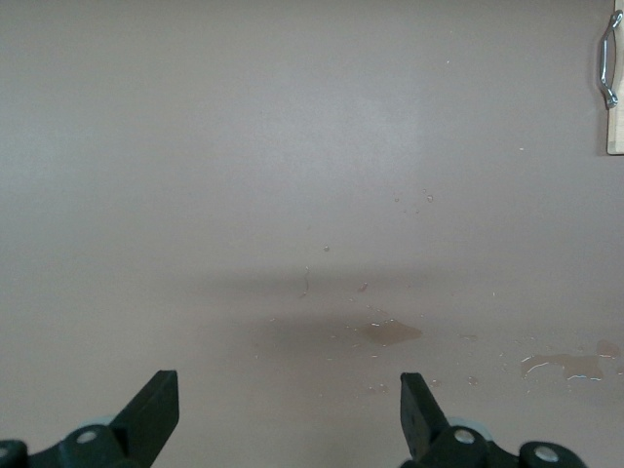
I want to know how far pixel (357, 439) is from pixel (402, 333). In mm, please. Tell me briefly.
Pixel (357, 439) and pixel (402, 333) sit about 176 mm from each other.

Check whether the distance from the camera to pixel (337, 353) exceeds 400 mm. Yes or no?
yes

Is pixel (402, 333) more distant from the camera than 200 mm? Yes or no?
yes

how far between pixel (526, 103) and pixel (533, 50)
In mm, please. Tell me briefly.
From pixel (526, 103) to pixel (533, 50) it is 68 mm.

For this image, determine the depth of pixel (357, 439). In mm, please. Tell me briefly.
The range from the camera to pixel (357, 439) is 560 mm.

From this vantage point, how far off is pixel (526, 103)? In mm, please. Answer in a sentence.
The distance from the camera to pixel (526, 103) comes out to 497 mm.

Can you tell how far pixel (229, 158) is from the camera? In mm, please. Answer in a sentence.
Seen from the camera, pixel (229, 158) lies at a depth of 522 mm.

